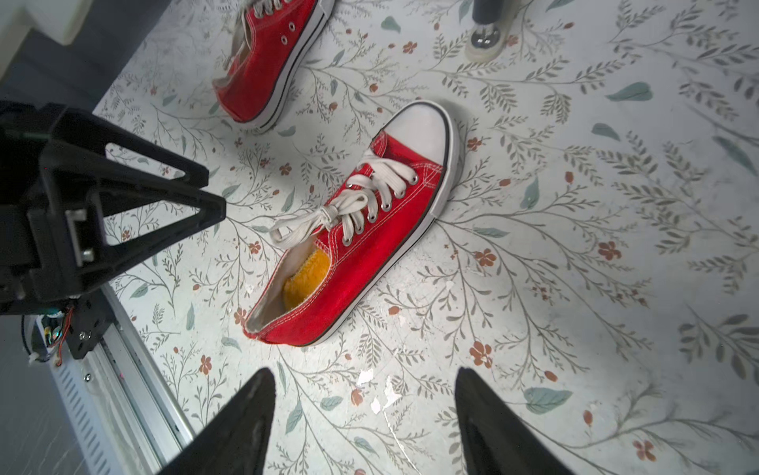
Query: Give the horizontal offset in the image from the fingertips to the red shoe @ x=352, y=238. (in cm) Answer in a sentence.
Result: The left/right gap between the gripper fingers and the red shoe @ x=352, y=238 measures 1.4 cm to the left.
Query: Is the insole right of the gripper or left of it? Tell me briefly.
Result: Measured against the claw, the insole lies left.
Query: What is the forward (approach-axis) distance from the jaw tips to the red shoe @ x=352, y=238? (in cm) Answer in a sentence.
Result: Projected onto the approach axis, the distance from the fingertips to the red shoe @ x=352, y=238 comes to 12.3 cm.
